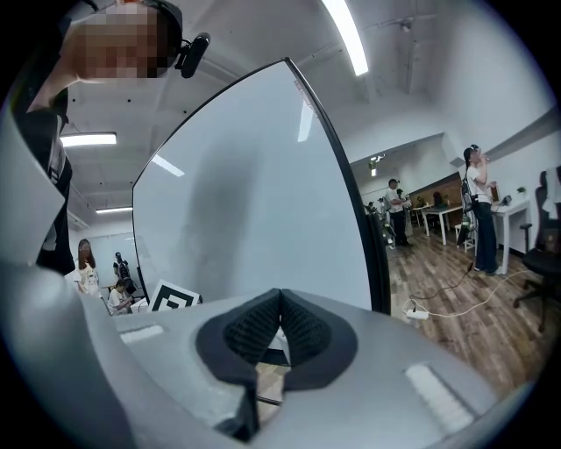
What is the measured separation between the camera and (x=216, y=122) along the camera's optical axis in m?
0.35

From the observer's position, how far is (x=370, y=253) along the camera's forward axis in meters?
0.23

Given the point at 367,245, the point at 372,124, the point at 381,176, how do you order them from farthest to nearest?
the point at 381,176, the point at 372,124, the point at 367,245

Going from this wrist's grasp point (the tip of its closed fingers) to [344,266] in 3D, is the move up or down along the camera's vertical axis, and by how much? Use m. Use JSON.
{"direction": "down", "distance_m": 0.032}

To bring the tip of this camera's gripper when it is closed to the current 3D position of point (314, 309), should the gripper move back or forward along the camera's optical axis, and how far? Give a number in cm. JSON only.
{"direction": "back", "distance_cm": 3.3}

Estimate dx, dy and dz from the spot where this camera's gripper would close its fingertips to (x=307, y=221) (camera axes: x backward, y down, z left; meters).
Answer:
(-0.163, -0.059, -0.061)

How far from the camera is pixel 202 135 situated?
0.37 metres

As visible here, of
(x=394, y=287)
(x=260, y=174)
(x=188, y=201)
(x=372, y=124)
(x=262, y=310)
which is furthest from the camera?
(x=372, y=124)

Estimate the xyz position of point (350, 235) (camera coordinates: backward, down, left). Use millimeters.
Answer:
(-243, 22, -136)

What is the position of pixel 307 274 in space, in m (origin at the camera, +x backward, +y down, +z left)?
(-0.271, 0.107, -0.056)

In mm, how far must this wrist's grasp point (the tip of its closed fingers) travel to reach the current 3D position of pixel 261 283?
225

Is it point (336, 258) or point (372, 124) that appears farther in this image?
point (372, 124)

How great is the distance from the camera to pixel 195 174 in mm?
378

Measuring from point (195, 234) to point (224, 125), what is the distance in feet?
1.17

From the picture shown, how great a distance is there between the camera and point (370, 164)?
3.53 meters

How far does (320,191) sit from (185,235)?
44.6 centimetres

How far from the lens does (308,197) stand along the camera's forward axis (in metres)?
0.27

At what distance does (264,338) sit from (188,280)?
0.47 metres

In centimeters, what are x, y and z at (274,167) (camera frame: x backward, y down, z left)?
(-29.0, -13.2, 1.4)

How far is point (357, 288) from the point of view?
23.7 cm

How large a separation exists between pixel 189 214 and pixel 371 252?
51.2 cm

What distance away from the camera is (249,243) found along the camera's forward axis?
12.39 inches

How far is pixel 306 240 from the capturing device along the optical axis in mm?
271

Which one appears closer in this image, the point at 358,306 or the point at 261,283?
the point at 358,306

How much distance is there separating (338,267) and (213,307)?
0.24m

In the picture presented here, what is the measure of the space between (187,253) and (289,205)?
1.286ft
